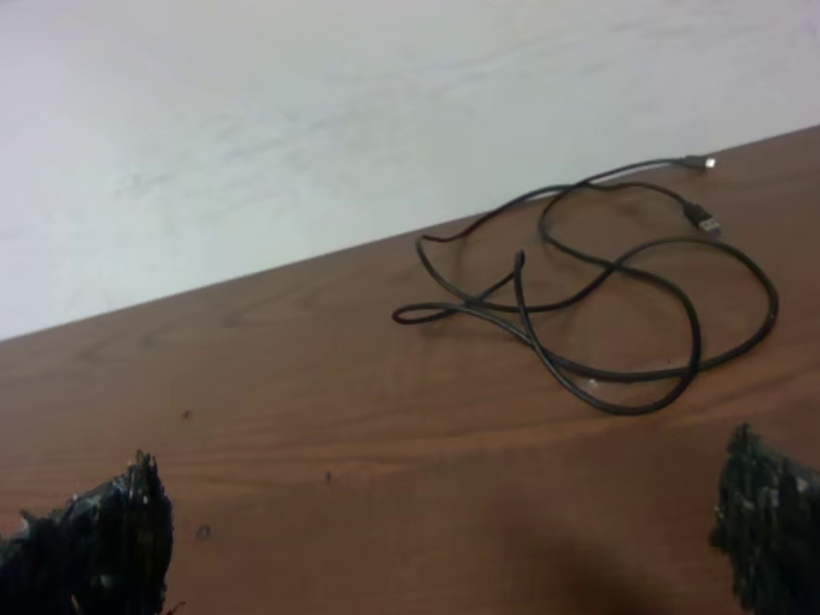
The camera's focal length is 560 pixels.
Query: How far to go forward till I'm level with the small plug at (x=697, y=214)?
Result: 0.366 m
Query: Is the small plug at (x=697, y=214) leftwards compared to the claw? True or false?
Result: false
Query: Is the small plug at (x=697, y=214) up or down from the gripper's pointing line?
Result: down
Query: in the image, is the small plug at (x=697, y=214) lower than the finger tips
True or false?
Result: false
